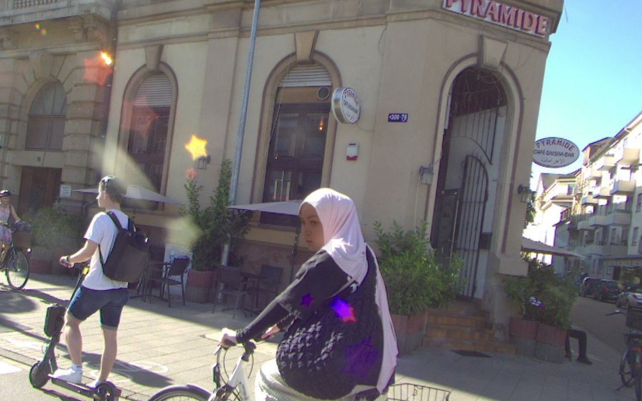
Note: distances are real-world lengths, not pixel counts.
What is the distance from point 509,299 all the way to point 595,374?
1.80 meters

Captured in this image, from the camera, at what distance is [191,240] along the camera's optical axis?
35.4ft

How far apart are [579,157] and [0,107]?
48.9ft

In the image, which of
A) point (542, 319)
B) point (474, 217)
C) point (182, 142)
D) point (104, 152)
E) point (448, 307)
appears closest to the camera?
point (448, 307)

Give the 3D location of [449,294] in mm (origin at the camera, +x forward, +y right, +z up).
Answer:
(9727, 2163, -1556)

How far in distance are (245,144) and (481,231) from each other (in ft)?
16.5

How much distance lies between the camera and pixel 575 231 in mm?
78358

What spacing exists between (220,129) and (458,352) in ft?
21.1

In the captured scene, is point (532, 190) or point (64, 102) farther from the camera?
point (64, 102)

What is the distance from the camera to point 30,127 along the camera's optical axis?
15.2 meters

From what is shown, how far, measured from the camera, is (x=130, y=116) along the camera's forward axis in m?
13.4

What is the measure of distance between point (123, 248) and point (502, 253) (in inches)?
325

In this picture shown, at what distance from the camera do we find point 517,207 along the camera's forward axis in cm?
1109

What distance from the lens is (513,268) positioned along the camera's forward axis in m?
10.8

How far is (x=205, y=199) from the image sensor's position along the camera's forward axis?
1188 cm

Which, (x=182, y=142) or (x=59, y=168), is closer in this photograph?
(x=182, y=142)

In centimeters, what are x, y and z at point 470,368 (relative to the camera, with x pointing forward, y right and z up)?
(848, 220, -242)

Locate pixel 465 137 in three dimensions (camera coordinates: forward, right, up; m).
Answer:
(12.21, 2.97, 1.24)

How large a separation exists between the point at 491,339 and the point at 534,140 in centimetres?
373

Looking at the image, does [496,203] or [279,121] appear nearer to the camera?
[496,203]

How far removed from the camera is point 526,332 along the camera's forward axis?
10.4m

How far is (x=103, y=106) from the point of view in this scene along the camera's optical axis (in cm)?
1360

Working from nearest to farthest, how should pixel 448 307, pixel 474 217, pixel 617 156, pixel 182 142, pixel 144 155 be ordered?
pixel 448 307, pixel 474 217, pixel 182 142, pixel 144 155, pixel 617 156
